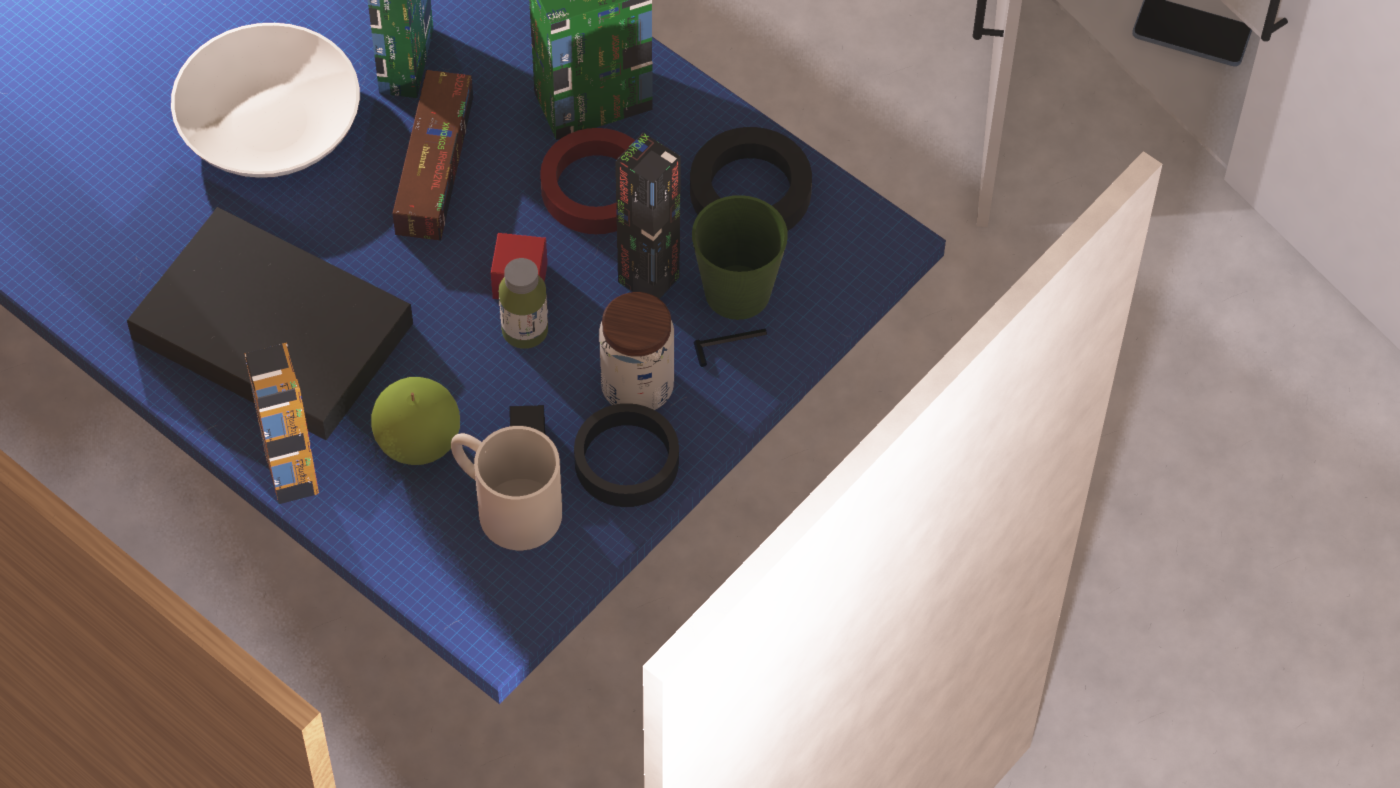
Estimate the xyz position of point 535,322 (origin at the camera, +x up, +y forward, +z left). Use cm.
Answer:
(6.5, 291.9, 14.9)

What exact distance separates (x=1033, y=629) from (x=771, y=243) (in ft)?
2.033

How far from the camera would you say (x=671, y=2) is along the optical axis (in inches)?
166.86

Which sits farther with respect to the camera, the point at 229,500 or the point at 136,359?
the point at 229,500

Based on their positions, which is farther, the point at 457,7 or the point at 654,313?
the point at 457,7

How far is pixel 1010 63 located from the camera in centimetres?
376.6

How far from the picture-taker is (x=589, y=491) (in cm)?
286.8

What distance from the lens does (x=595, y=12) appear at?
293.1 centimetres

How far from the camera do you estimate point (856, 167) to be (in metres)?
4.103

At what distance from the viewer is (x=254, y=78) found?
309.9 centimetres

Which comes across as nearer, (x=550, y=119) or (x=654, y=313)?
(x=654, y=313)

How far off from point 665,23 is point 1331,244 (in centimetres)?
91.0

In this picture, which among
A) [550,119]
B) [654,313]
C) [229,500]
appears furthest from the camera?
[229,500]

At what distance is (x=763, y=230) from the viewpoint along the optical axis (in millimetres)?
2946

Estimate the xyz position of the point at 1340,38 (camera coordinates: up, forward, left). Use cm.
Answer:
(40.8, 370.6, -73.5)

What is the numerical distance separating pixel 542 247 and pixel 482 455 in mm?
247

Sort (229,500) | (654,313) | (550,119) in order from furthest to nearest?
(229,500) → (550,119) → (654,313)

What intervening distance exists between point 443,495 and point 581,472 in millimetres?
125

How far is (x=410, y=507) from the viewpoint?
2.862 meters

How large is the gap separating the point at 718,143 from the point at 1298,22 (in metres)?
1.008

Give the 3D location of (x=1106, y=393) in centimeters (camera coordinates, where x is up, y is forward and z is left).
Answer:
(0.0, 301.3, -37.9)

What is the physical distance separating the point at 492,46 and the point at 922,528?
0.694 metres

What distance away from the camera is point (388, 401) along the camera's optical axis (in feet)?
9.320
